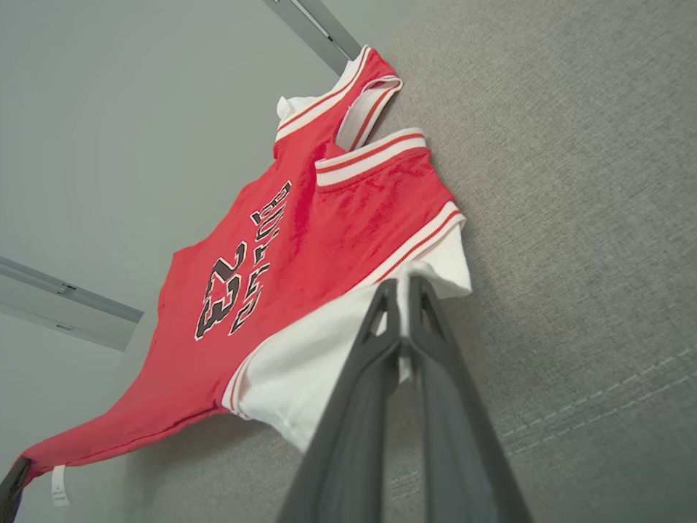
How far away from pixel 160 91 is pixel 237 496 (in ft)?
2.623

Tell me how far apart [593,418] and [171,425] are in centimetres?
24.9

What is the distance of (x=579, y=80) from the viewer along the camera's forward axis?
6.24 inches

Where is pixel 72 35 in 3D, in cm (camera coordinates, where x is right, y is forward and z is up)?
(-51.5, 69.1, 42.3)

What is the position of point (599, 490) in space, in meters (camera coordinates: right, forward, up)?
(0.087, 0.112, -0.080)

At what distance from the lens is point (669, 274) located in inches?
4.35

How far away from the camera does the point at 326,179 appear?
24.4 centimetres

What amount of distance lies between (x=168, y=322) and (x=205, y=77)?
1.808ft

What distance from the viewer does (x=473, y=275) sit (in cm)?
16.3

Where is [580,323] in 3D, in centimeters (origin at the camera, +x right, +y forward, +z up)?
(8.8, 12.7, -2.4)

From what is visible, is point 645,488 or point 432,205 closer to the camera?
point 645,488

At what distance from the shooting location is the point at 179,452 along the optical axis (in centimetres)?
30.6

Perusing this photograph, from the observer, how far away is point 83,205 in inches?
36.65

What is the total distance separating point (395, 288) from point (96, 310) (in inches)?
51.13

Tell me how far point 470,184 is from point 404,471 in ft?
0.478

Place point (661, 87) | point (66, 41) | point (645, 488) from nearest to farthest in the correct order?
point (645, 488), point (661, 87), point (66, 41)

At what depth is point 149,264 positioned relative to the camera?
1.074 meters

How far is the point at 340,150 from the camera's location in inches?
10.29

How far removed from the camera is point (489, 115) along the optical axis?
194 mm

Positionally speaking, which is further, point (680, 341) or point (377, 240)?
point (377, 240)

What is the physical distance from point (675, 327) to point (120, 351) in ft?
4.211

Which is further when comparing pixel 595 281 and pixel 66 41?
pixel 66 41

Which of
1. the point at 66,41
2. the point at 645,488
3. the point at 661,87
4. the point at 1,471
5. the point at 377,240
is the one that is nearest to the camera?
the point at 645,488
